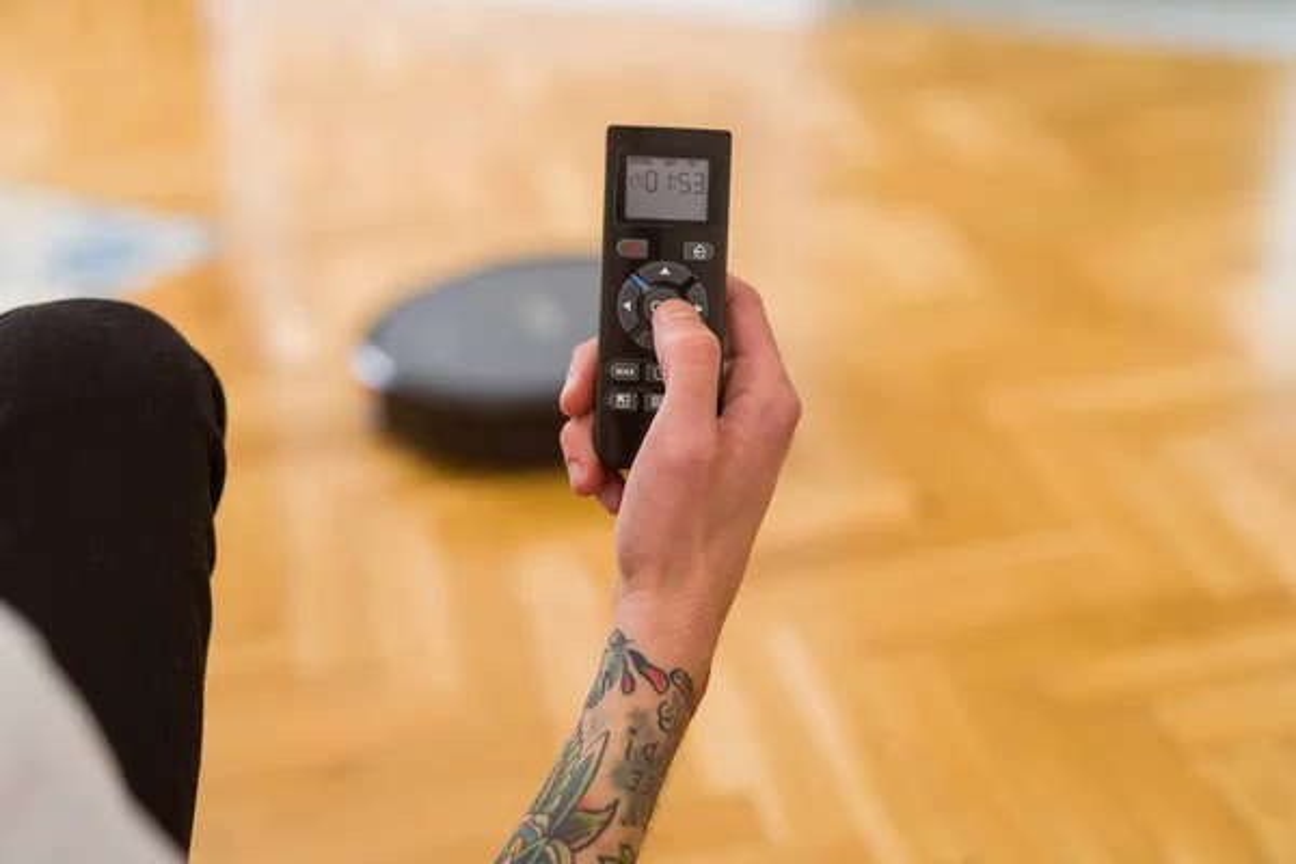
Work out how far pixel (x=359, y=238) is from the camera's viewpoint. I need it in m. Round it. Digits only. 3.1
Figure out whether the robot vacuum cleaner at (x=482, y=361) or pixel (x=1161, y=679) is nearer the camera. pixel (x=1161, y=679)
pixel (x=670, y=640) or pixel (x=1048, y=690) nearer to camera pixel (x=670, y=640)
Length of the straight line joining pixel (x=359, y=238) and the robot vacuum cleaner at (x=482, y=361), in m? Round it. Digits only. 0.6
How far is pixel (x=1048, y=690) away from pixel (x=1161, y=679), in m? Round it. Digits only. 0.1
